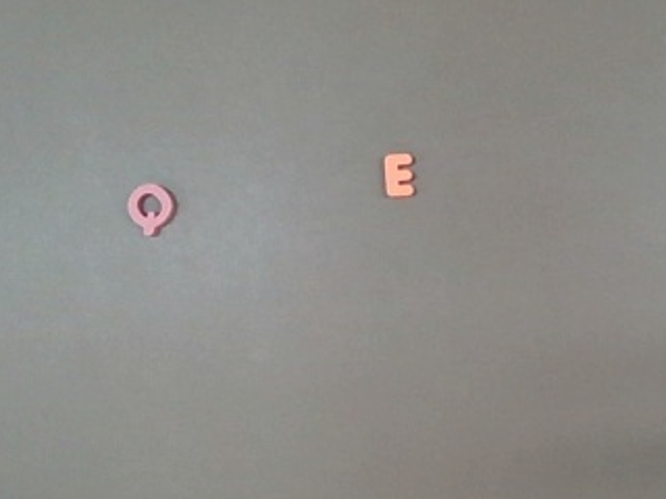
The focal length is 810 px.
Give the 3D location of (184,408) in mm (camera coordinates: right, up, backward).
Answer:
(-113, -123, -640)

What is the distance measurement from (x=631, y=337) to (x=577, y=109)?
7.19 inches

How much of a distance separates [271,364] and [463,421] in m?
0.154

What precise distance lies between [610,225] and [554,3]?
17.7cm

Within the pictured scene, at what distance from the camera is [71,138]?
65.8 cm

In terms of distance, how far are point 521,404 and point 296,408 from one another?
0.174m

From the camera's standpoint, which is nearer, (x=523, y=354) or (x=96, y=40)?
(x=523, y=354)

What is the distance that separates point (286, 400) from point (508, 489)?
18.6 centimetres

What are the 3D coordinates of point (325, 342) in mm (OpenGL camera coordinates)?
(-4, -72, -628)

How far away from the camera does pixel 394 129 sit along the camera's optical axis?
628 mm

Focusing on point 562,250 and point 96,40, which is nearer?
point 562,250

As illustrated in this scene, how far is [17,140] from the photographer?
66.3 cm

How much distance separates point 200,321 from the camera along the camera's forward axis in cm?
64.1

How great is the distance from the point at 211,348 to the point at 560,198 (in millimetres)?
293

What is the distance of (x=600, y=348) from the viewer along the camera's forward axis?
601 millimetres

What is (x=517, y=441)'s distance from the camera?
606 millimetres

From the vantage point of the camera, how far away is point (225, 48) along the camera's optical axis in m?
0.646

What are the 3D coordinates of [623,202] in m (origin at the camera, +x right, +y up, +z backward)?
(0.224, 0.037, -0.603)

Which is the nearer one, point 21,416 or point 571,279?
point 571,279

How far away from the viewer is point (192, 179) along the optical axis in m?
0.646

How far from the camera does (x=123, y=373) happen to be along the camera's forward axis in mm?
647
